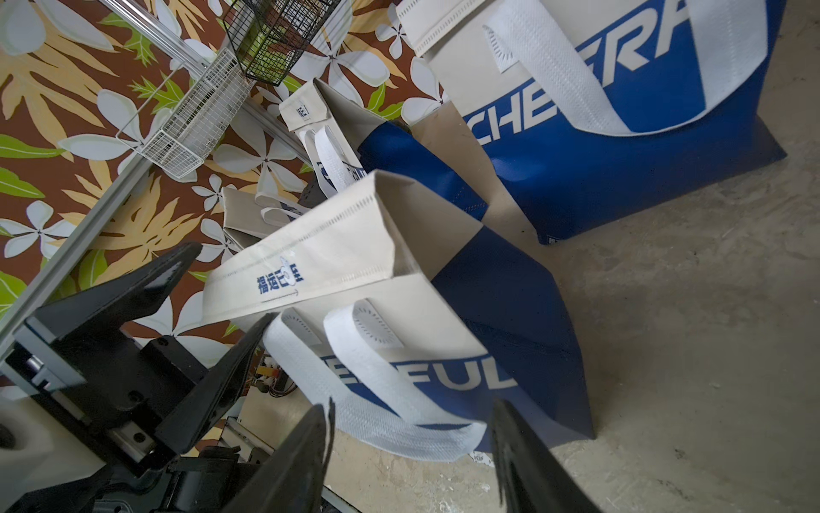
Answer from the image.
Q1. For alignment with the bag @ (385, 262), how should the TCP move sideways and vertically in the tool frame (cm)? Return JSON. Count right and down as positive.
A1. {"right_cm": -0.9, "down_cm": -3.6}

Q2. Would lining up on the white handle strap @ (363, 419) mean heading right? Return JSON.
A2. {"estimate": false}

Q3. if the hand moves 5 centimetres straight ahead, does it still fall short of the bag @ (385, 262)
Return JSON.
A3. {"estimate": false}

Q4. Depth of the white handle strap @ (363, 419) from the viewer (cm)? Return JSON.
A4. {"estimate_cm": 18.1}

